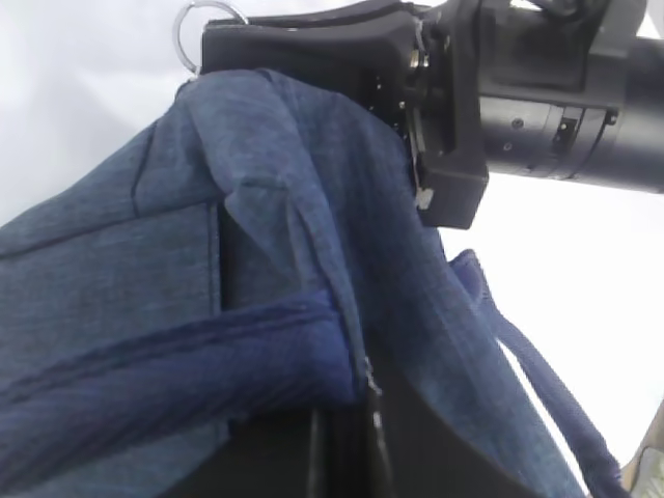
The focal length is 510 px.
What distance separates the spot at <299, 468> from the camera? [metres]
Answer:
Maybe 0.066 m.
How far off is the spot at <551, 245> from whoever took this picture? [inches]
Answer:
I'd say 16.9 in.
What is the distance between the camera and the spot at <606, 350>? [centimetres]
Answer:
It's about 43.9 cm away.
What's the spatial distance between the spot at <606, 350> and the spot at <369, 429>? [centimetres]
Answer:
I get 43.3 cm.
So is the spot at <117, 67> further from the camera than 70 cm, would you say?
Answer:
No
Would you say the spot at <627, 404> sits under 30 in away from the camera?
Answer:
Yes
